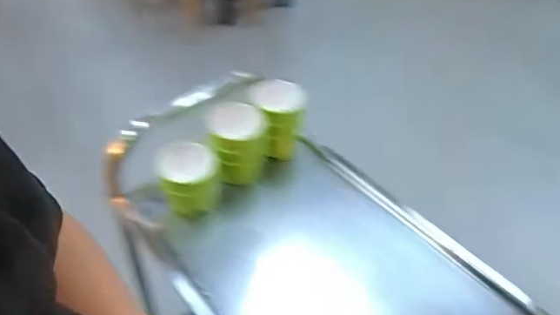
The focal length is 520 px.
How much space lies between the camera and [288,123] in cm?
104.8

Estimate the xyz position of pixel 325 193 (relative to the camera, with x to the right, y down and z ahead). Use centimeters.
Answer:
(9.4, 7.5, 108.8)

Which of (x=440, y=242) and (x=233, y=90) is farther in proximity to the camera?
(x=233, y=90)

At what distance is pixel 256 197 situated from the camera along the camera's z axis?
110.8 centimetres

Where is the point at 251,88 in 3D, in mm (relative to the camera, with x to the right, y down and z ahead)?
(-63, -155, 1155)

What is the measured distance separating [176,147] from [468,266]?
58.0cm

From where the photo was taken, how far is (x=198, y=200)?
0.99 m

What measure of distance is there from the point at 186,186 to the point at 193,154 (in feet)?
0.24

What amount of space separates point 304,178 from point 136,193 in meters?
0.36

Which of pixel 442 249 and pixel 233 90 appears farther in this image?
pixel 233 90

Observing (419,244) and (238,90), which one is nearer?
(419,244)

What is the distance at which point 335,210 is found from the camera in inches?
41.92

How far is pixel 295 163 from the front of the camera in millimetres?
1138

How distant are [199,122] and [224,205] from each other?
0.636ft

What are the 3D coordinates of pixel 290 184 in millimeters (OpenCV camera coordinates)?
(23, 57, 1117)

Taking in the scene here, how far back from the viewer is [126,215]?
3.399 feet

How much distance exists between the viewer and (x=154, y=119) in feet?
3.51

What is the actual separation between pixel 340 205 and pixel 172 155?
0.35 meters

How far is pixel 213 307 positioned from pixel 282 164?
37.4 centimetres

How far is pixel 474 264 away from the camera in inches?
37.40

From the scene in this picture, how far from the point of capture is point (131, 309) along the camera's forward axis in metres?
0.45
